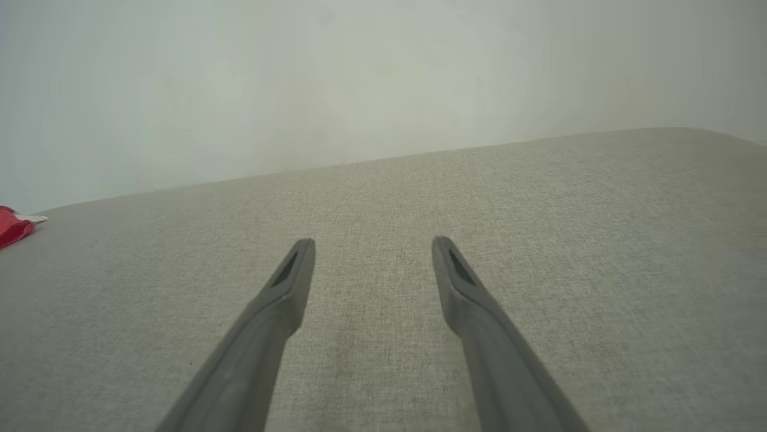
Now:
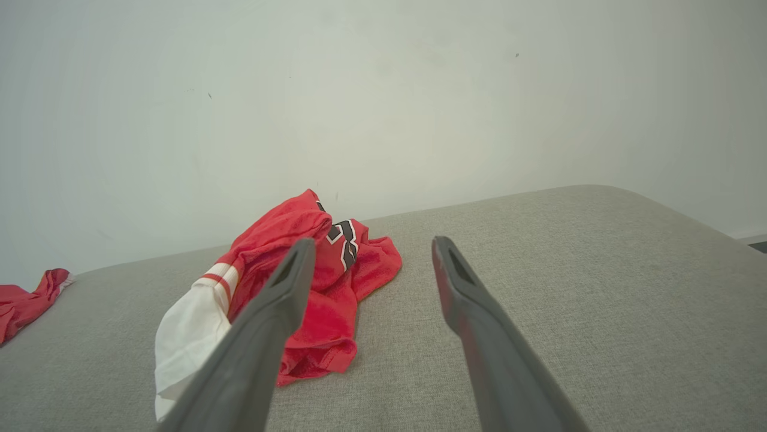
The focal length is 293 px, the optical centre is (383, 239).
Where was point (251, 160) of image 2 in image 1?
[232, 74]
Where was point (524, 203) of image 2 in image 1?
[607, 143]
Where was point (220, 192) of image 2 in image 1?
[196, 117]
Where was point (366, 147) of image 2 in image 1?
[383, 60]
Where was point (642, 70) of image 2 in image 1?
out of view
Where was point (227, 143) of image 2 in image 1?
[200, 48]
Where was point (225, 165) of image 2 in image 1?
[200, 81]
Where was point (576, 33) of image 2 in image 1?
out of view
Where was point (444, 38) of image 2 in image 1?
out of view
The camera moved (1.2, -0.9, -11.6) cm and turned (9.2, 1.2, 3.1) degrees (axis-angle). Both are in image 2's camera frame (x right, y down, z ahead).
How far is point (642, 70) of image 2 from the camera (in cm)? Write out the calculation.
Same point in image 1: out of view, so can't triangulate
Depth by eye ≈ 50.4 cm
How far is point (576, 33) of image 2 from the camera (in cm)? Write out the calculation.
Same point in image 1: out of view, so can't triangulate
Depth by eye ≈ 48.7 cm
